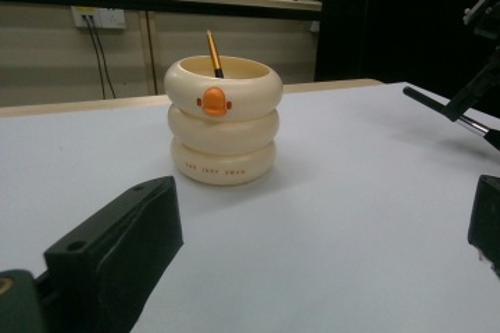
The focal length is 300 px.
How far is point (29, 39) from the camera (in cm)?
107.0
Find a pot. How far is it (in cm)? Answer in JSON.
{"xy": [224, 121], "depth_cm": 24.4}
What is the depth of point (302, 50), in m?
1.872
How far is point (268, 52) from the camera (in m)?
1.732
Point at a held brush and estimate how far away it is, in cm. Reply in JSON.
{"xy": [485, 131], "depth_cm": 37.9}
